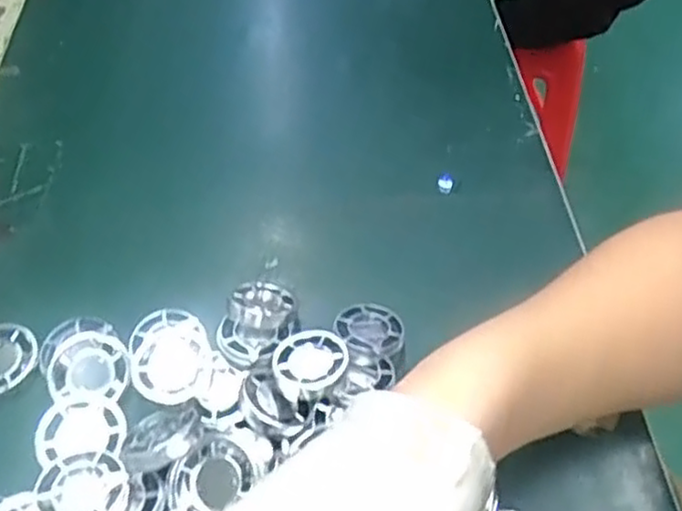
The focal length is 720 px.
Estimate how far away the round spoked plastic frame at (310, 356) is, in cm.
37.3
